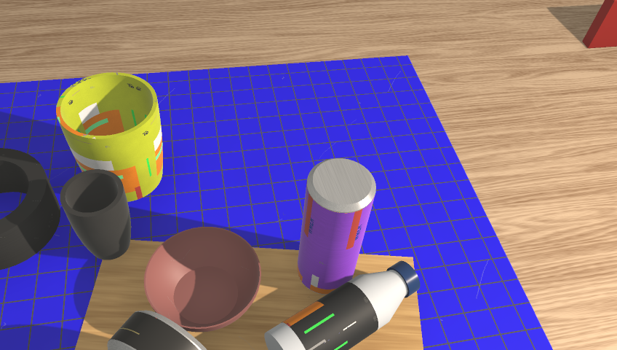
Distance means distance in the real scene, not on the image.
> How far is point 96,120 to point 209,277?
20.0 cm
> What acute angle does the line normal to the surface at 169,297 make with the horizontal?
44°
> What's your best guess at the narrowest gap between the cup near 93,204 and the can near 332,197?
15.2 cm
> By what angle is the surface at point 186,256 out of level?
53°
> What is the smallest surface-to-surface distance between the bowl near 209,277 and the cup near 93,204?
3.5 cm
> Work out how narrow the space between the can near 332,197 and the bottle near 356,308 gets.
0.4 cm
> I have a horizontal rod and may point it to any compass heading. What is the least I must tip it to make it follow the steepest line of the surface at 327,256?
90°
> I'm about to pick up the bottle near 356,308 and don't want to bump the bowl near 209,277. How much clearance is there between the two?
2.4 cm
